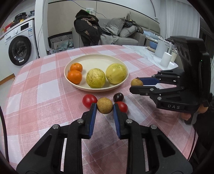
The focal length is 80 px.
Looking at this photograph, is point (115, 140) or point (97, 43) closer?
point (115, 140)

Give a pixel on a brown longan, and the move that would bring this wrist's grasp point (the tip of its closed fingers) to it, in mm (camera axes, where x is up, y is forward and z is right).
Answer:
[104,105], offset (4, -17, 0)

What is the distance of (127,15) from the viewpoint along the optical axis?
1743 mm

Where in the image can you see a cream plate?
(121, 62)

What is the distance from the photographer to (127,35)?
4.879 feet

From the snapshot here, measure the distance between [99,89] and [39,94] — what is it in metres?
0.167

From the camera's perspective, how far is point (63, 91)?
190 millimetres

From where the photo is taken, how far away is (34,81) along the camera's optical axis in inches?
7.97

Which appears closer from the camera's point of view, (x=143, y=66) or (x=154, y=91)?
(x=154, y=91)

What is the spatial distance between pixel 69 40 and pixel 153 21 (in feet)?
10.449

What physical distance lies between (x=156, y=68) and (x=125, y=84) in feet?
0.779

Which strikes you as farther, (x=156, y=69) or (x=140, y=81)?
(x=156, y=69)

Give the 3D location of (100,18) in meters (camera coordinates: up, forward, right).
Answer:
(1.498, 1.448, -0.112)

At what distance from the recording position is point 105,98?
0.401ft

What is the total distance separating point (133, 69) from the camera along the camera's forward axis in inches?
12.06

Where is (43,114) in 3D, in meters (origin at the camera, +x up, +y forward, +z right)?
(-0.067, 0.133, -0.134)

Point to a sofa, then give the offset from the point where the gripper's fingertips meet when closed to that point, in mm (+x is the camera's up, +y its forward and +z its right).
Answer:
(127,41), offset (823, 1206, 408)

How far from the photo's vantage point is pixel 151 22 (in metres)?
2.110

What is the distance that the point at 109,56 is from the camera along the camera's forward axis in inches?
12.15

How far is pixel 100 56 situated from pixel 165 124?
0.316 meters
